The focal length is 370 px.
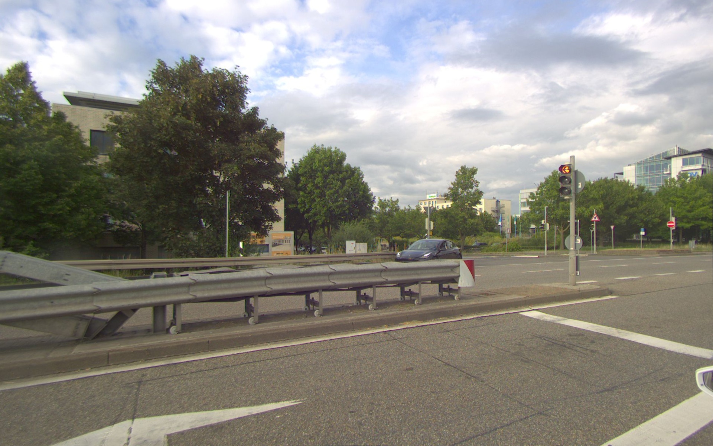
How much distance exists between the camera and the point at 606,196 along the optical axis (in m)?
52.7

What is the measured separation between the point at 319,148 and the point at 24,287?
38753 mm

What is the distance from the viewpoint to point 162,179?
50.9 feet

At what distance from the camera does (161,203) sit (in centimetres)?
1502

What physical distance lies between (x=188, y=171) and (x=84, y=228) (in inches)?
404

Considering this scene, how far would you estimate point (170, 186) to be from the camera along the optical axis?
51.7ft

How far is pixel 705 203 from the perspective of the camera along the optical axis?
2590 inches

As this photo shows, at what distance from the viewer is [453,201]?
55.7 m

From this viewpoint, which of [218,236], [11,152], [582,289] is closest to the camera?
[582,289]

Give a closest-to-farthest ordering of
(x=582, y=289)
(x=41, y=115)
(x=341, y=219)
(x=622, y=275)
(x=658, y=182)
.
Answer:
(x=582, y=289) < (x=622, y=275) < (x=41, y=115) < (x=341, y=219) < (x=658, y=182)

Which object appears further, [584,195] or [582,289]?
[584,195]

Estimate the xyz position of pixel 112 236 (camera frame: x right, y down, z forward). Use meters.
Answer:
(-17.92, 0.75, 26.57)

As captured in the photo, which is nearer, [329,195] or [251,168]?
[251,168]

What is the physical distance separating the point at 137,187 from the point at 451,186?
4777 cm

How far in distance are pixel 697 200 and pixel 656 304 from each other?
78319 millimetres

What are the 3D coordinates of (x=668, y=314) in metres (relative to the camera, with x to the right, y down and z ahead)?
(5.56, 1.52, 6.56)

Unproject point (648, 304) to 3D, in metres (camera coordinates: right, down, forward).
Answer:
(5.96, 1.56, 7.54)

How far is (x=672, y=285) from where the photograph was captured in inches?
390

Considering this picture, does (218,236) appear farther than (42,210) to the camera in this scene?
No

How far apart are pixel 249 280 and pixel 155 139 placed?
11956 millimetres

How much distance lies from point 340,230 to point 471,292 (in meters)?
28.0

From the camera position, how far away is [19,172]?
59.5 ft

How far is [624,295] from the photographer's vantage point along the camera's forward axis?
834cm
